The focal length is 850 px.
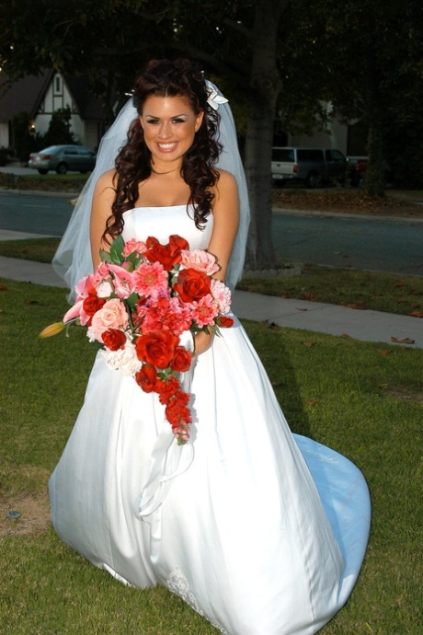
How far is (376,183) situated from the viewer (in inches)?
1109

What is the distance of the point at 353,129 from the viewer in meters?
44.4

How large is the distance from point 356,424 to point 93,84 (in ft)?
27.6

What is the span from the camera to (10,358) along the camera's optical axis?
24.2 feet

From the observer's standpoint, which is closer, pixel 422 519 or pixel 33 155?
pixel 422 519

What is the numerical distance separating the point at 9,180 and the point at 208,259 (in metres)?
30.6

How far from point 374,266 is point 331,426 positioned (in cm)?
870

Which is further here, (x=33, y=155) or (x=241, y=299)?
(x=33, y=155)

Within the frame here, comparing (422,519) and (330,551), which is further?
(422,519)

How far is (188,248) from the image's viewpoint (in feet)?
11.8

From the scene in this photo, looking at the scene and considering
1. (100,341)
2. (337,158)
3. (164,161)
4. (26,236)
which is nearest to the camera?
(100,341)

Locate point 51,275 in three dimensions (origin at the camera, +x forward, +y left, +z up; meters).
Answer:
(11.81, 2.21, 0.58)

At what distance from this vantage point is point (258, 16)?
11.5 meters

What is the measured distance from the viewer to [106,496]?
3.66 meters

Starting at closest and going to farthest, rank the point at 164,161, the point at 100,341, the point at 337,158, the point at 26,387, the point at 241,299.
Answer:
the point at 100,341, the point at 164,161, the point at 26,387, the point at 241,299, the point at 337,158

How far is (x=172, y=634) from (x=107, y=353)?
1.18m

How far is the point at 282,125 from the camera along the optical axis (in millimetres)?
31797

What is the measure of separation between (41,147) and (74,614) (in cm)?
4817

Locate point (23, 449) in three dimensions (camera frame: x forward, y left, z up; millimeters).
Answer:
(5367, 1184, -831)

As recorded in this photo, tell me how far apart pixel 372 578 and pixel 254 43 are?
9.06 meters

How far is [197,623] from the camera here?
3.51 m

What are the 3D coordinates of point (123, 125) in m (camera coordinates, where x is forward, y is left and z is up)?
(4.24, 0.44, 0.95)

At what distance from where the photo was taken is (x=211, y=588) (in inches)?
134
